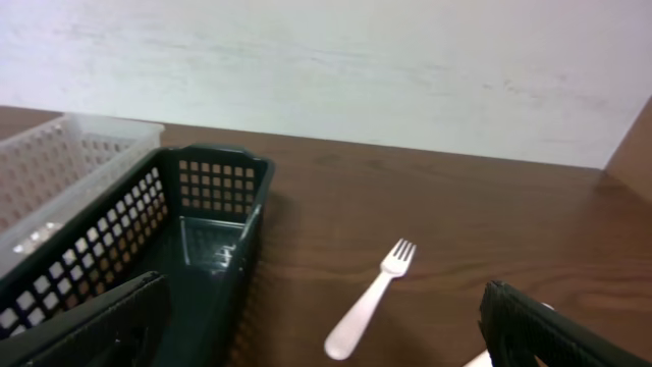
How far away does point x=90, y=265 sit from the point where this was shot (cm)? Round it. Estimated at 25 centimeters.
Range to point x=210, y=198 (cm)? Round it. It's about 37 centimeters away.
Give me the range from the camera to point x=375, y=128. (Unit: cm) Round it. I'd estimate 61 centimeters.
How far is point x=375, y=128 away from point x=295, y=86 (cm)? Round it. About 16 centimeters, straight-line.
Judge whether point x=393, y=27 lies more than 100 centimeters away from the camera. no
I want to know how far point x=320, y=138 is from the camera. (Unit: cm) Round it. Roughly 62 centimeters.
